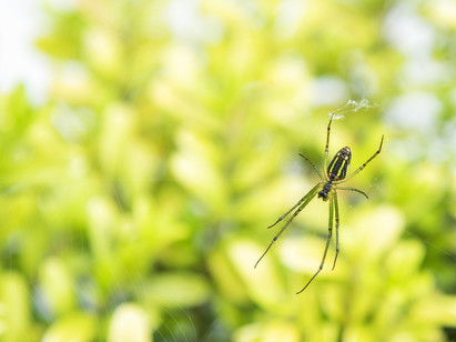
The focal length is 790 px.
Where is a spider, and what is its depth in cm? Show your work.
Position in the image: (324, 194)
Endpoints: (297, 292), (333, 112)
Size in pixels = √((333 - 297)² + (292 - 112)²) = 184 px
Actual size ≈ 3.8 cm
Distance = focal length · actual size / size in pixels = 790 · 3.8 / 184 = 16.3 cm
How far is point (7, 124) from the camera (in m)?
0.191
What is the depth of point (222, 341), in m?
0.185
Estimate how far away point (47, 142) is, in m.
0.196
